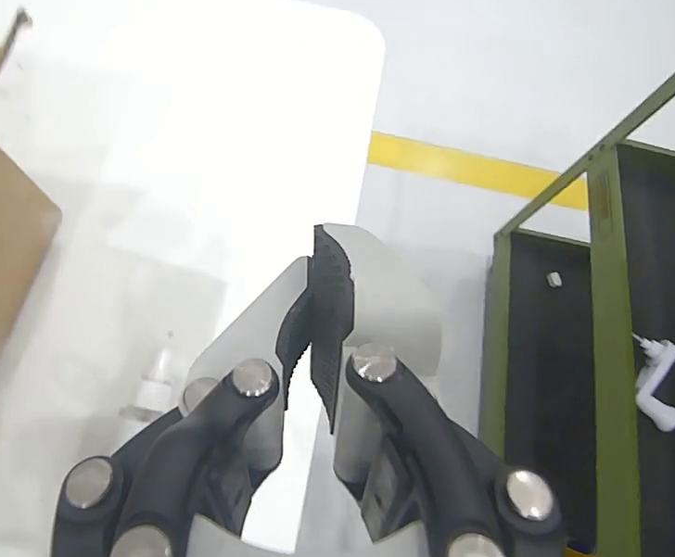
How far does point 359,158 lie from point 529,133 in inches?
39.90

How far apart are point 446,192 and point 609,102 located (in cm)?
65.9

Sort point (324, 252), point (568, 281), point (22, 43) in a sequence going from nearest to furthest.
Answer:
point (324, 252) → point (22, 43) → point (568, 281)

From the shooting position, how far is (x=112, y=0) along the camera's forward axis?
0.440 metres

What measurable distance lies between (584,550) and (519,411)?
23.9 centimetres

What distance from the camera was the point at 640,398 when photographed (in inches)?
22.17

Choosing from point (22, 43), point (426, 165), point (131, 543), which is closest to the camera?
point (131, 543)

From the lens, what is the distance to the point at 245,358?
94 millimetres

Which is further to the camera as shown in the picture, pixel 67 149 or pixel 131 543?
pixel 67 149

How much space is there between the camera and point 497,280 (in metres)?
0.943

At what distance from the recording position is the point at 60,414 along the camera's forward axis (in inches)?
12.72

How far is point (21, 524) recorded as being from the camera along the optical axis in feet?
0.979

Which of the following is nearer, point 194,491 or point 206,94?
point 194,491

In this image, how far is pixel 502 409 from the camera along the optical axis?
83.1cm

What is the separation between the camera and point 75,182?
14.86 inches

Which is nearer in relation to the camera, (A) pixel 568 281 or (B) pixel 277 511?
(B) pixel 277 511

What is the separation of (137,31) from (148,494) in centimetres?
49.9

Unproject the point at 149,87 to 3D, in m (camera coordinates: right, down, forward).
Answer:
(-0.184, -0.184, 0.414)

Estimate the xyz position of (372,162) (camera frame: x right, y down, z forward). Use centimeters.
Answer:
(7.9, -29.4, 113.3)

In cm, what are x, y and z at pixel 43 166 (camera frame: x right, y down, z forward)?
(-26.5, -9.9, 37.8)

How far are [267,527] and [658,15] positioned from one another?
6.549ft

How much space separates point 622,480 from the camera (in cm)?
51.1

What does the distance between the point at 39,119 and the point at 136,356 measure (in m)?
0.246
